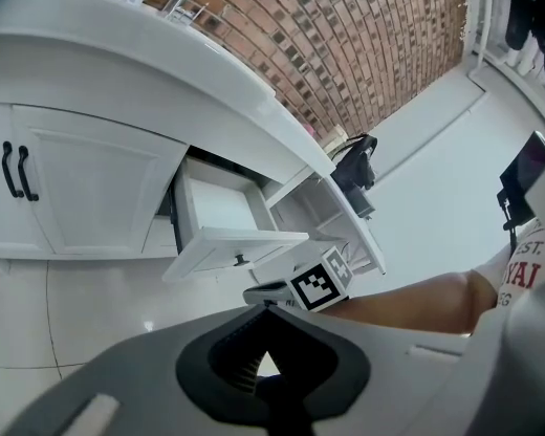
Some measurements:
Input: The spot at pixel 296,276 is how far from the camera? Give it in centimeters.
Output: Roughly 21 cm from the viewpoint.
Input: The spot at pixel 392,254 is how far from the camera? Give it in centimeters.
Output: Roughly 98 cm from the viewpoint.
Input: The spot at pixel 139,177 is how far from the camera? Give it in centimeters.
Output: Roughly 24 cm from the viewpoint.
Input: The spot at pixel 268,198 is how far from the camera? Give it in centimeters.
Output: Roughly 51 cm from the viewpoint.
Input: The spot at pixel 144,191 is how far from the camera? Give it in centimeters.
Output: Roughly 27 cm from the viewpoint.
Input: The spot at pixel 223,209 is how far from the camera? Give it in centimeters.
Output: Roughly 43 cm from the viewpoint.
